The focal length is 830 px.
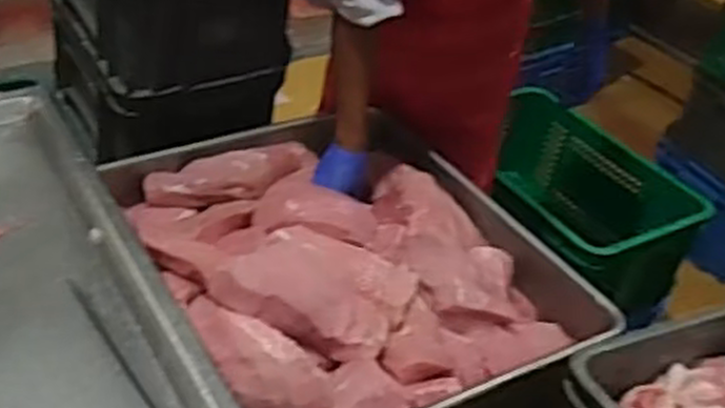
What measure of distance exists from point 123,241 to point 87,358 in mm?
160

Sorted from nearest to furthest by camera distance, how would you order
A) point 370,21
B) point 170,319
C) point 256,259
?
point 170,319 < point 256,259 < point 370,21

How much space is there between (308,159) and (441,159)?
0.777 feet

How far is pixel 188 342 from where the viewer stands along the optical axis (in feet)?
2.847

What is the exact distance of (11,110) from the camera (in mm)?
1138

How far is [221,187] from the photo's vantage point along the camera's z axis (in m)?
1.361

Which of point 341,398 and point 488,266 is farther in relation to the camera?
point 488,266

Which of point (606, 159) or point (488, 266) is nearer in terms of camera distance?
point (488, 266)

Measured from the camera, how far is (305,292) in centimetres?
111.7

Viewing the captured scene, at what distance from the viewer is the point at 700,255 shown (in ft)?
8.026

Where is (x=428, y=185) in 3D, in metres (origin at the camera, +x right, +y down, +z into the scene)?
(0.102, -0.033, 1.443)

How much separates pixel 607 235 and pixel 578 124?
0.263 m

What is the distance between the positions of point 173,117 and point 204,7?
26.5cm

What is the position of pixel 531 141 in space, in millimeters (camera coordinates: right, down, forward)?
(408, -163, 2223)

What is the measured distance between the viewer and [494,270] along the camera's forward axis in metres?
1.369

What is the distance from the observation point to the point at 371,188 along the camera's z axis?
1.510 metres

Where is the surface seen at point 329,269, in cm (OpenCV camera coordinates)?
(-5.0, 8.9, 117.1)

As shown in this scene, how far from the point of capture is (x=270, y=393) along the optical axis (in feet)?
3.405

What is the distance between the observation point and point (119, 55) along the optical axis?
1.392 metres

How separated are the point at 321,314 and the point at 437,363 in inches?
7.40

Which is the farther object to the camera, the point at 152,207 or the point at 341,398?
the point at 152,207

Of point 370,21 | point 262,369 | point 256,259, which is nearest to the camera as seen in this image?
point 262,369

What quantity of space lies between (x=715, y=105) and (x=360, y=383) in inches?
62.18
